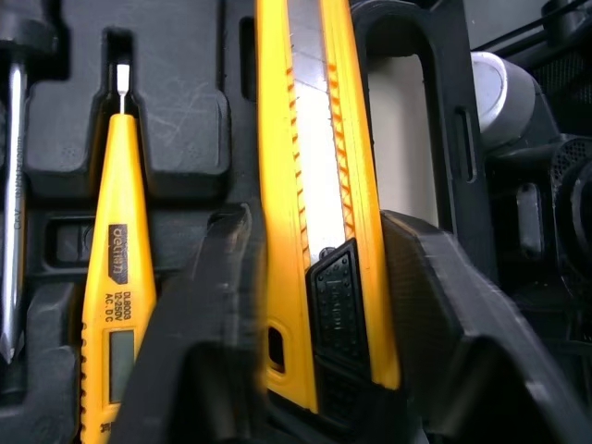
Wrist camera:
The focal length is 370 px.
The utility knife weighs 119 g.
**Question:** Need depth of the surface at x=349, y=218 from the camera.
**Answer:** Around 91 millimeters

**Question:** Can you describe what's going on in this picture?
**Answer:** A black molded tool case holds several hand tools, including a yellow voltage tester, a yellow and black utility knife and a metal-shafted tool at the left edge. Two blurry dark gripper fingers reach in from the bottom, on either side of the knife. A white round object and some dark equipment sit off to the right.

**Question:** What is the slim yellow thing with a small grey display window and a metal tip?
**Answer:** It is a deli voltage tester pen.

**Question:** So how far away from us is the yellow tester pen at x=110, y=306 in this picture?
**Answer:** Around 90 millimeters

**Question:** I want to know how far the surface at x=283, y=387 is from the yellow tester pen at x=110, y=306.
**Answer:** Around 47 millimeters

**Question:** Distance of the surface at x=191, y=60 from the lens?
**Answer:** Around 110 millimeters

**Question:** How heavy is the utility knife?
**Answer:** 119 g

